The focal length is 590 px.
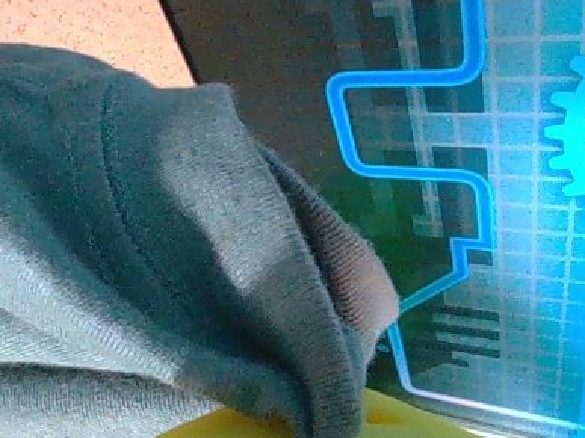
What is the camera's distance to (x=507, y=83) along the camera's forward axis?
19.32 inches

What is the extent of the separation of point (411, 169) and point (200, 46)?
0.247m

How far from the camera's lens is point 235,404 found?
79 mm

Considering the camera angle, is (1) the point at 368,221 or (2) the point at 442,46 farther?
(1) the point at 368,221

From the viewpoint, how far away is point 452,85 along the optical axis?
0.511 meters

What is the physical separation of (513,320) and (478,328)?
0.053m

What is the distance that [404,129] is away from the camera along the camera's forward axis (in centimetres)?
56.7

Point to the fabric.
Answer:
(56, 219)

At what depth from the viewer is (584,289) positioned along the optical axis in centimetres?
63.6

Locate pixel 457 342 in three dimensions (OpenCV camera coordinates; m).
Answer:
(0.225, 0.168, 0.799)

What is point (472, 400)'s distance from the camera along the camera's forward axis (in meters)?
0.894

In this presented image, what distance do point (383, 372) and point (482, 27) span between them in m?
0.616

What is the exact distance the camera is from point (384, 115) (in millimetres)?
563

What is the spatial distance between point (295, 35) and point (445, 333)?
463 mm

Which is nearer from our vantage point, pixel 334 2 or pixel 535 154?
pixel 334 2

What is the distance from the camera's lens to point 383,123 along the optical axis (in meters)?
0.571

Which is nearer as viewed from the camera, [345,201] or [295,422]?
[295,422]

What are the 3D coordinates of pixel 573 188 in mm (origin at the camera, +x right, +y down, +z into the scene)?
(266, -29, 544)
